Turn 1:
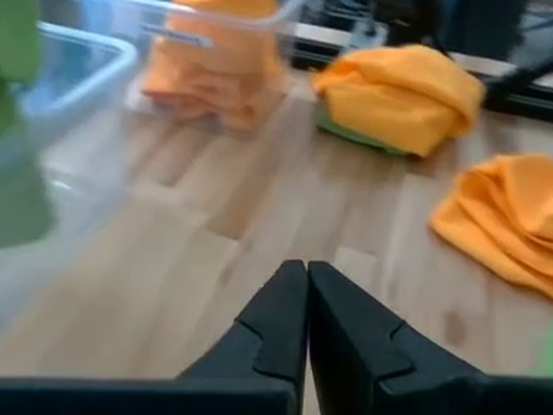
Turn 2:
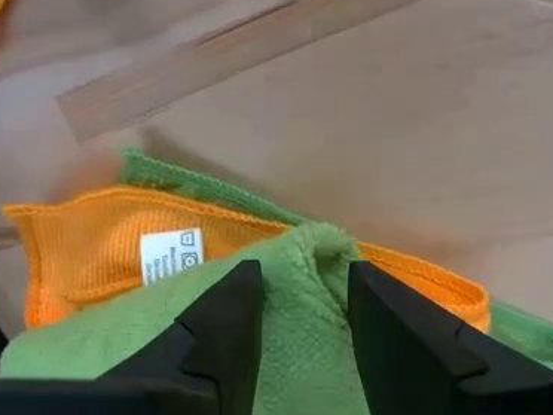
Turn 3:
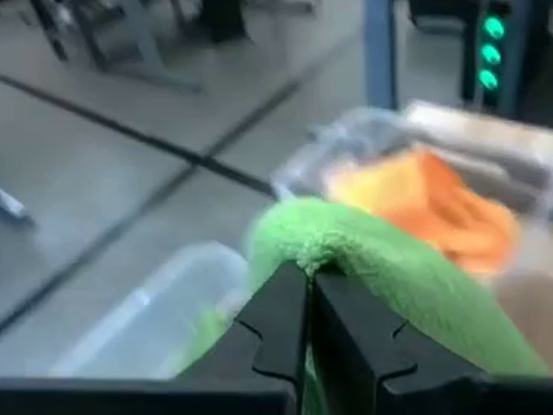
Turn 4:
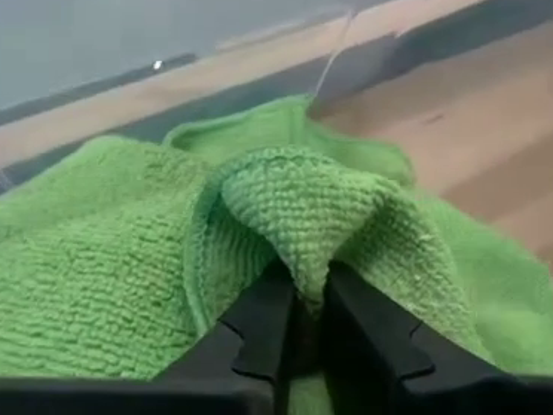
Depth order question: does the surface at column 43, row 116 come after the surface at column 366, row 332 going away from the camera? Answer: yes
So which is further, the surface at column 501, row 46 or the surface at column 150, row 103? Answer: surface at column 501, row 46
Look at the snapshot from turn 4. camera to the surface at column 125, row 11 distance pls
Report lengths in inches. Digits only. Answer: 9.5
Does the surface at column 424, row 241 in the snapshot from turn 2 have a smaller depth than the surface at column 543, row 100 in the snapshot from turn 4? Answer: yes
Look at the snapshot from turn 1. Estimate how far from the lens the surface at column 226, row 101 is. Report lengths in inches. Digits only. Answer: 22.2
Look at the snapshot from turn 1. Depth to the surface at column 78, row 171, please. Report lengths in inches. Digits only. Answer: 15.2
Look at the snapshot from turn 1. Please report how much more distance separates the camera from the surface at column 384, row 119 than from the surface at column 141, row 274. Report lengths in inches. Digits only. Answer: 5.6
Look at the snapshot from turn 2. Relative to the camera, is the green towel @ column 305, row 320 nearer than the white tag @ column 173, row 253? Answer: yes
